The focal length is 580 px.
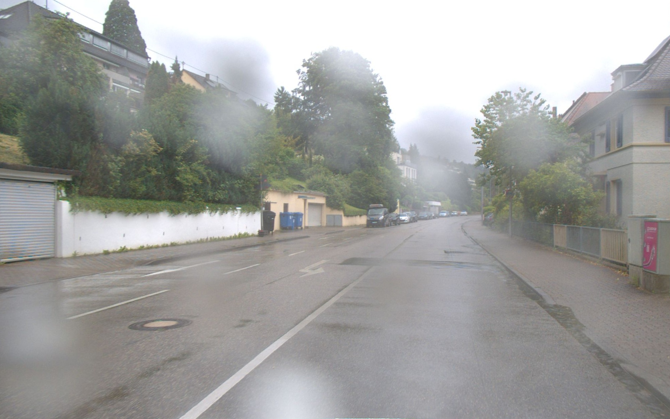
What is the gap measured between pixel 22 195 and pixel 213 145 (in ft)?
42.9

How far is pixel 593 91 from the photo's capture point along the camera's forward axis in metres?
49.1

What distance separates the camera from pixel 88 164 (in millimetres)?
19062

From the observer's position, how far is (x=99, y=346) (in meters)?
6.40

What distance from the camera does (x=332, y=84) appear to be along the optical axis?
75.2m

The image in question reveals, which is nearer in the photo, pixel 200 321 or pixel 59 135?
pixel 200 321

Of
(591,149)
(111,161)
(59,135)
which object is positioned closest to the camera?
(59,135)

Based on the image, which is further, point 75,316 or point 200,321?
point 75,316

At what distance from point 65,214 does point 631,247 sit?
15.5 metres

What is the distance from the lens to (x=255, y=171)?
110 ft

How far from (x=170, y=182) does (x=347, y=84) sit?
173 ft

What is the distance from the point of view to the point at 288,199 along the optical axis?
157 feet

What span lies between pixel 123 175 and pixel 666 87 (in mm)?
22708

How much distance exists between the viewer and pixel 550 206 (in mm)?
25923

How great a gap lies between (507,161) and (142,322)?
25.5 metres

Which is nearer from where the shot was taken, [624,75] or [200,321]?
[200,321]

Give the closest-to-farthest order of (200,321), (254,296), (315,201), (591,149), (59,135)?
(200,321), (254,296), (59,135), (591,149), (315,201)

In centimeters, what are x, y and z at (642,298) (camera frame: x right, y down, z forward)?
(538, 149, 1010)

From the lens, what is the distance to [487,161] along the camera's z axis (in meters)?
30.0

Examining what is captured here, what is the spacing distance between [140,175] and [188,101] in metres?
14.0

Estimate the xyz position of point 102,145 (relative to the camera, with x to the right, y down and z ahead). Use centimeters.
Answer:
(-792, -206, 1980)

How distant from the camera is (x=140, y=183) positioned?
73.0ft

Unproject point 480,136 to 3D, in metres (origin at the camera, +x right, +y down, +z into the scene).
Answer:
(7.23, -3.42, 28.66)
